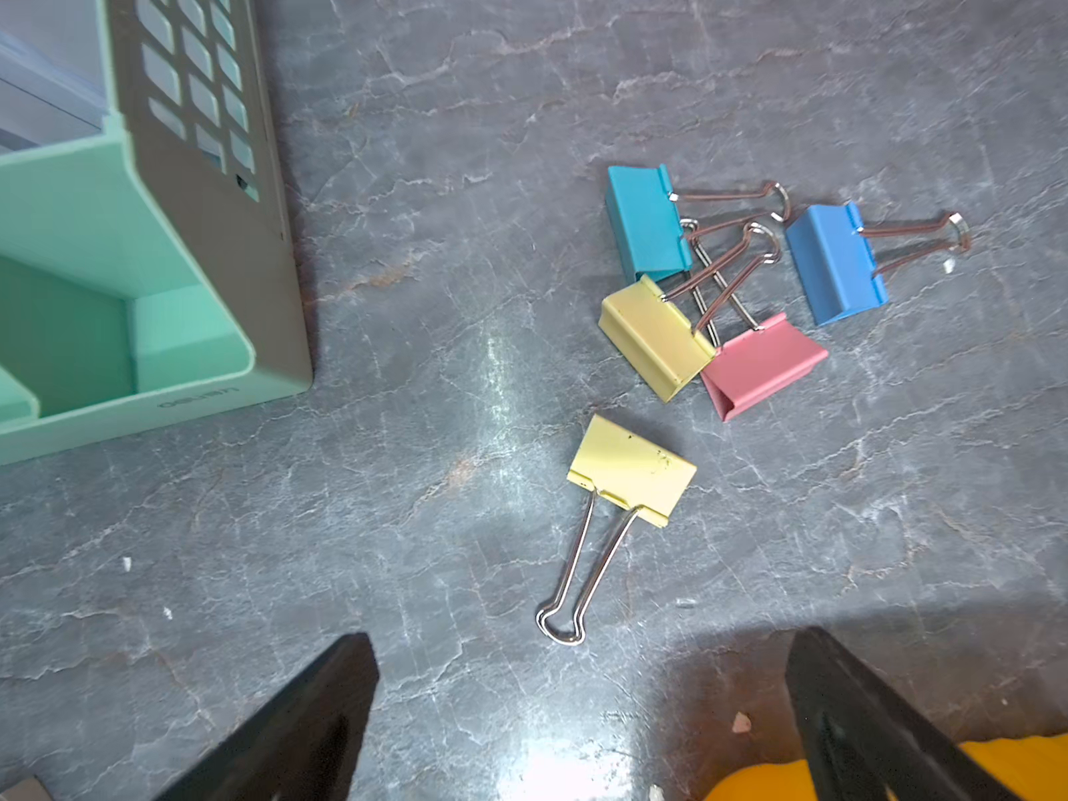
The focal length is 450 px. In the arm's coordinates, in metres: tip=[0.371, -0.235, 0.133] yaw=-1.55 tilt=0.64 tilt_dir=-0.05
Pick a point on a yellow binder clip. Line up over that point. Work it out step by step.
Yellow binder clip: pixel (633, 474)
Going straight down, the gripper lands at: (571, 554)
Error right in the picture ≈ 0.028 m
Error up in the picture ≈ 0.034 m
Picture right, in the arm's axes = (cos(yaw), sin(yaw)) = (cos(-1.55), sin(-1.55)) = (0.021, -1.000)
Picture up, in the arm's axes = (-sin(yaw), cos(yaw)) = (1.000, 0.021)
Move = error right × picture right + error up × picture up = 0.028 × (0.021, -1.000) + 0.034 × (1.000, 0.021) = (0.035, -0.027) m
Goal = tip + move = (0.371, -0.235) + (0.035, -0.027) = (0.406, -0.262) m
Distance to move = √(0.035² + (-0.027)²) = 0.044 m
Lined up to begin with (within 0.02 m)? 0.044 ≥ 0.02, so no
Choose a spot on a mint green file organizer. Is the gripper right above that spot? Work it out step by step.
Mint green file organizer: pixel (126, 304)
Going straight down, the gripper lands at: (571, 554)
Error right in the picture ≈ -0.216 m
Error up in the picture ≈ 0.114 m
Picture right, in the arm's axes = (cos(yaw), sin(yaw)) = (cos(-1.55), sin(-1.55)) = (0.021, -1.000)
Picture up, in the arm's axes = (-sin(yaw), cos(yaw)) = (1.000, 0.021)
Move = error right × picture right + error up × picture up = -0.216 × (0.021, -1.000) + 0.114 × (1.000, 0.021) = (0.109, 0.218) m
Goal = tip + move = (0.371, -0.235) + (0.109, 0.218) = (0.480, -0.017) m
Distance to move = √(0.109² + 0.218²) = 0.244 m
Lined up (within 0.02 m)? 0.244 ≥ 0.02, so no
